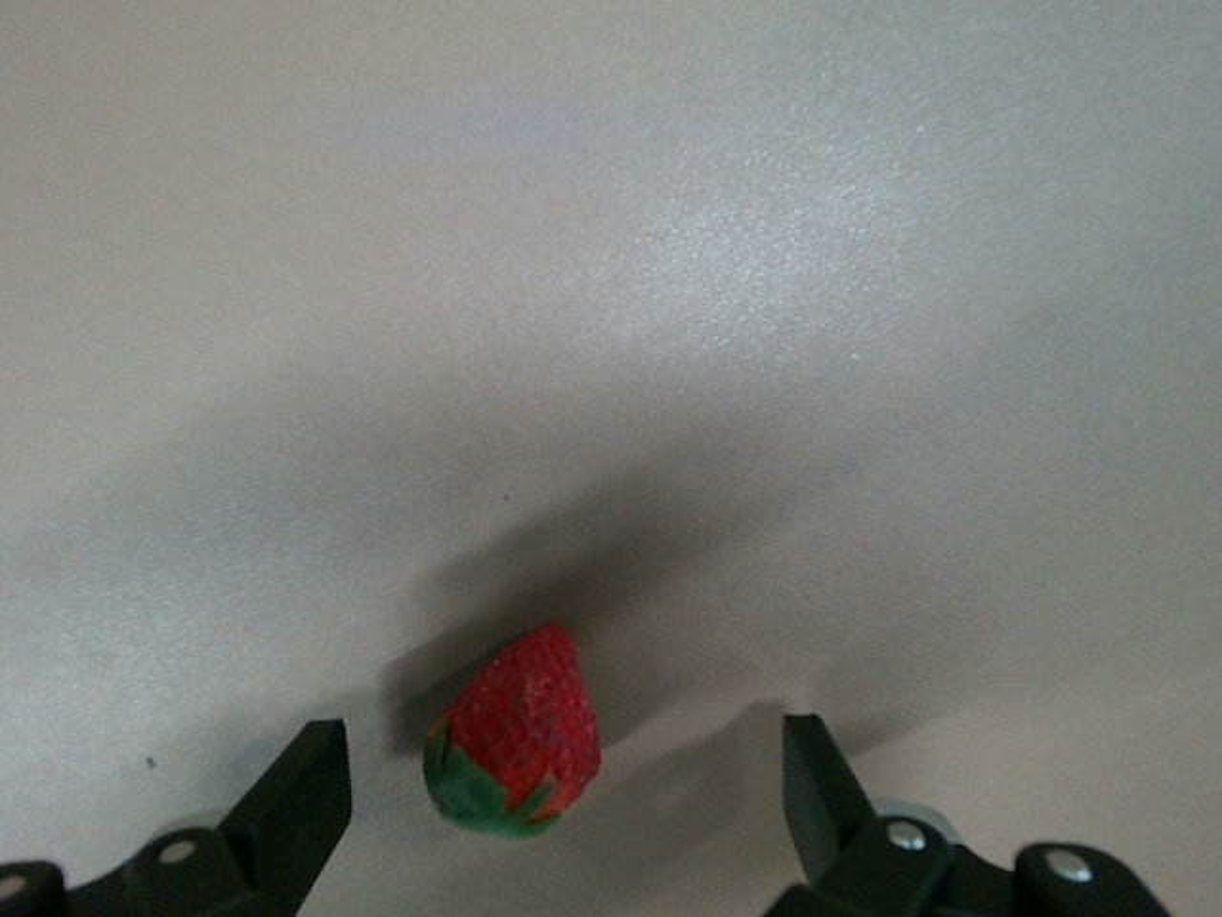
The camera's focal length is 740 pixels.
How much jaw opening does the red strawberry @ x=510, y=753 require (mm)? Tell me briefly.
The true width of the red strawberry @ x=510, y=753 is 34 mm.
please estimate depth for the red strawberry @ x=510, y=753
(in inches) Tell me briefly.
In camera coordinates, the red strawberry @ x=510, y=753 has a depth of 5.2 in.
